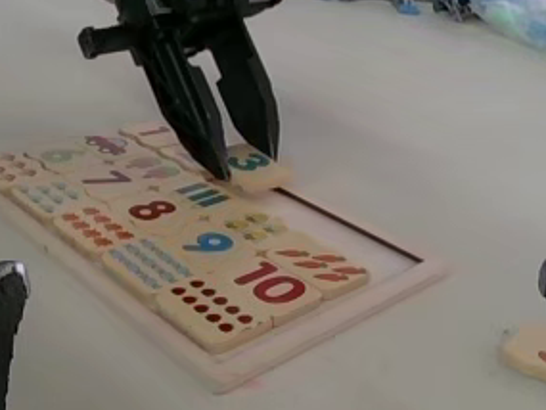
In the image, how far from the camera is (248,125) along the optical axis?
1.263 ft

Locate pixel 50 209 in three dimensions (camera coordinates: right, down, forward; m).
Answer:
(-0.096, 0.002, 0.315)

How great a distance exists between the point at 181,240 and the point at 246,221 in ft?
0.109

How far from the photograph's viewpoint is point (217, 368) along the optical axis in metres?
0.237

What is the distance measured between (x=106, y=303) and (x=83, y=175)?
4.12 inches

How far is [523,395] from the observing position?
0.243 meters

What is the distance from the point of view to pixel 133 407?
8.53 inches

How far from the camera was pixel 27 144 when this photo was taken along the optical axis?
15.22 inches

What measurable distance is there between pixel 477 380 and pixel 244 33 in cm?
20.6

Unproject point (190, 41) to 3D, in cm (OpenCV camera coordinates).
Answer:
(-4.2, -8.1, 37.5)

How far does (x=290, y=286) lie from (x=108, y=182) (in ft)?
0.373

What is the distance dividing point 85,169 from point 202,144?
0.058 metres

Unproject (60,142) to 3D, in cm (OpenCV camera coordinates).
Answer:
(-11.1, -3.2, 38.4)

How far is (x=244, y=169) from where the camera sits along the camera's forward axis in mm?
362

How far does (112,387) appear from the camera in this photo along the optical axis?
22.3 cm

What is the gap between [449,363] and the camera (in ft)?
0.836

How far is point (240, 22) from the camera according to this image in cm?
37.1
